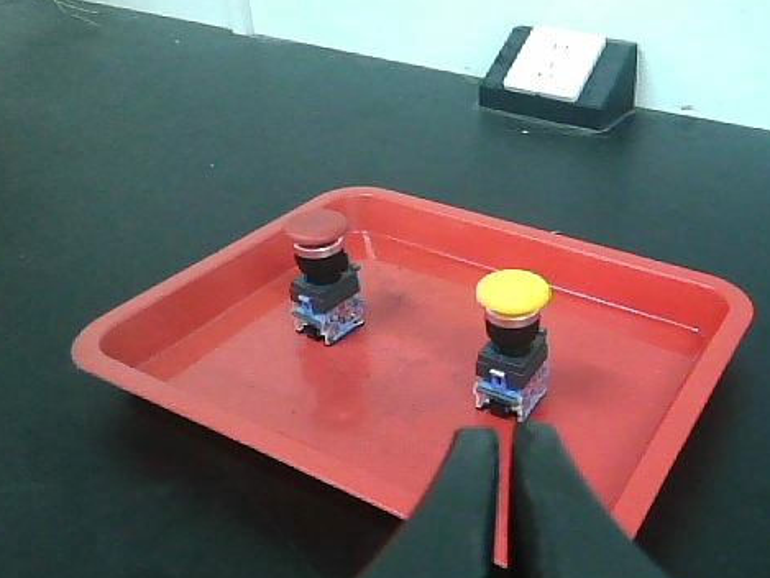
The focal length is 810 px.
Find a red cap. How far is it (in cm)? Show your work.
Location: (316, 227)
Endpoints: (284, 227), (347, 227)
Span in pixels = 347 - 284 = 63 px
Actual span ~ 3.7 cm
Distance from the camera = focal length * actual span / span in pixels = 810 * 3.7 / 63 = 47.6 cm
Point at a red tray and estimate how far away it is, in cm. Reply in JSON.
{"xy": [363, 414], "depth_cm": 44.9}
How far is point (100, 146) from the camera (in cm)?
78.3
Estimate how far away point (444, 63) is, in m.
0.993
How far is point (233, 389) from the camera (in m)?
0.468
